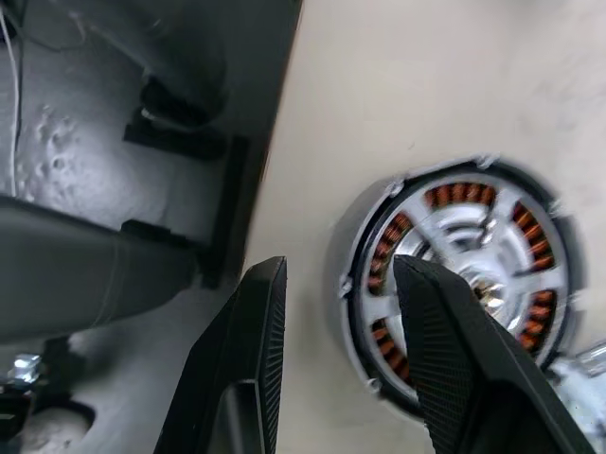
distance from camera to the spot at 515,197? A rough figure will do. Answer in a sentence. The range from the camera to the spot at 515,197 is 13 cm.
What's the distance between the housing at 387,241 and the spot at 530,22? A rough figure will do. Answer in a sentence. The vector from the housing at 387,241 to the spot at 530,22 has a length of 12 cm.
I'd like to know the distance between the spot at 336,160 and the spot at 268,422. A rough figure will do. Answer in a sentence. From the spot at 336,160 to the spot at 268,422 it is 10 cm.
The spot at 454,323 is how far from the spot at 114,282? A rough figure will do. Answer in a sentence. The distance separating the spot at 114,282 and the spot at 454,323 is roughly 27 cm.
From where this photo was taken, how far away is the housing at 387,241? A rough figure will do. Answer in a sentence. Along the camera's viewing axis, the housing at 387,241 is 14 cm out.
